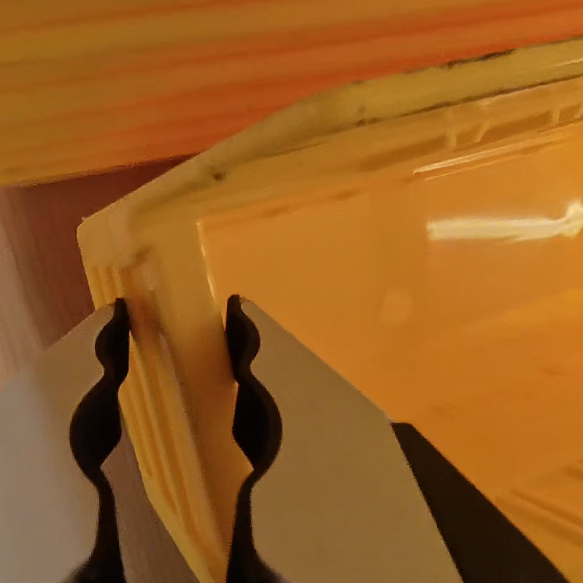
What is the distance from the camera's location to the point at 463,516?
0.081m

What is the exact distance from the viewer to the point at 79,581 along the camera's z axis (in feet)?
0.202

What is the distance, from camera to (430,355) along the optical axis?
25.4 centimetres

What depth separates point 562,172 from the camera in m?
0.278

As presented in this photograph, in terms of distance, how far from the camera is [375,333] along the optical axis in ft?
0.794

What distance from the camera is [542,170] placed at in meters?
0.273

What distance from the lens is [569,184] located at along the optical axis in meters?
0.281

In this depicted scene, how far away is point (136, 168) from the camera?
27.8 centimetres
